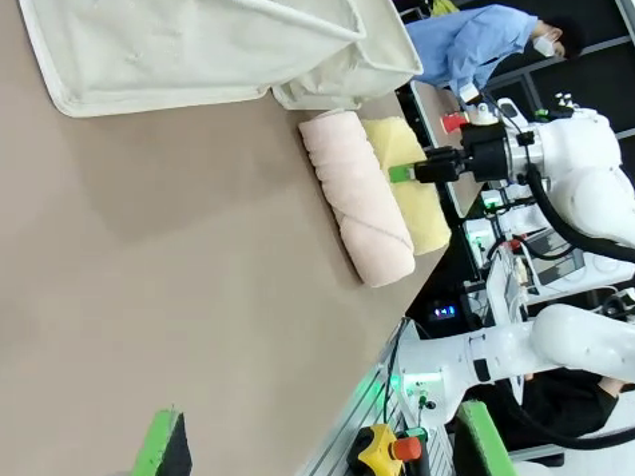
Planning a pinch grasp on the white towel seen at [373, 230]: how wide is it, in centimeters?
7

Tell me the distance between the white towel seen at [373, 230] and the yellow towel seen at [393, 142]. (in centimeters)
20

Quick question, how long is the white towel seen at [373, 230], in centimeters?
21

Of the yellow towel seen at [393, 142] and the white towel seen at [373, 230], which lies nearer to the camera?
white towel

